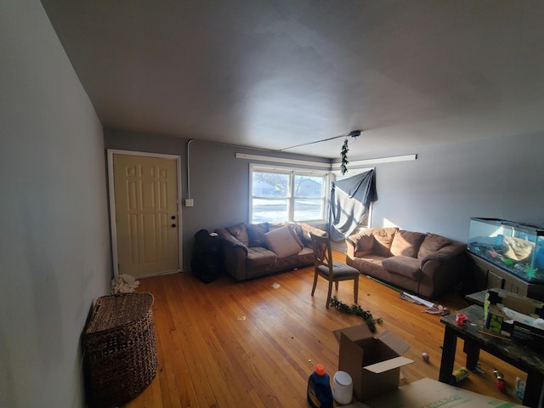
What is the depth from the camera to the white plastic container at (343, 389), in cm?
149.8
